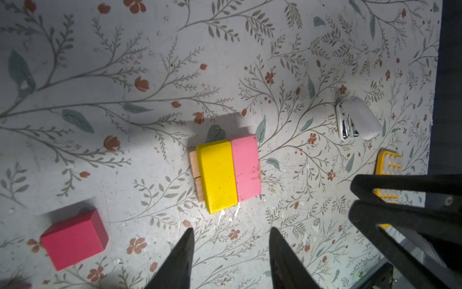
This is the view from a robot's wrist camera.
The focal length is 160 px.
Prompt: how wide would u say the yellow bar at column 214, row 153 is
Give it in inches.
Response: 1.2 in

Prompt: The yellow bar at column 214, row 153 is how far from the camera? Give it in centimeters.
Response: 14.6 cm

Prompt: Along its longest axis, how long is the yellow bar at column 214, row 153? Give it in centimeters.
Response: 6.1 cm

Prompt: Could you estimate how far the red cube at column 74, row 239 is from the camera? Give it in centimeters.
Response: 12.3 cm

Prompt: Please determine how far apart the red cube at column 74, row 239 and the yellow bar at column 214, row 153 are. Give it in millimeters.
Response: 122 mm

